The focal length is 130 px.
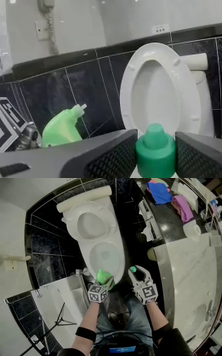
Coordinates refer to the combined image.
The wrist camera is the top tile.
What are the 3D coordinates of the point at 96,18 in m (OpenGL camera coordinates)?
(-0.119, 0.459, -0.807)

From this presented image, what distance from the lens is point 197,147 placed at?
7.1 cm

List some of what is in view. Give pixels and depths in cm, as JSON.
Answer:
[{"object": "nozzle", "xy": [81, 110], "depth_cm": 24.0}]

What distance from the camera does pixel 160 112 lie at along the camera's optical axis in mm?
525

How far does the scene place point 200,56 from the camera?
0.478 meters

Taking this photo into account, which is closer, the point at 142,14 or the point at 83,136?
the point at 142,14

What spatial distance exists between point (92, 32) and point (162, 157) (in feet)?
2.703

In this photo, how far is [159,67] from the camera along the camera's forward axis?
1.575 feet

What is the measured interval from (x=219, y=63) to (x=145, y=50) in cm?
38.7

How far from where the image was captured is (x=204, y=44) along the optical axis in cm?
48.2

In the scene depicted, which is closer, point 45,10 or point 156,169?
point 156,169

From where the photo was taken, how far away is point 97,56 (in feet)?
2.741

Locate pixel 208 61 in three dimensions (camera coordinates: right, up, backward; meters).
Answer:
(0.473, 0.127, -0.498)

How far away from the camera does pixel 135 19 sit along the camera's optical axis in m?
0.674

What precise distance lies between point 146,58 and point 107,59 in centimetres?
45.7

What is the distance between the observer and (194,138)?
0.084 m

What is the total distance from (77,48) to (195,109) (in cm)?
66.2

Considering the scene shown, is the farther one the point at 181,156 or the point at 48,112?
the point at 48,112
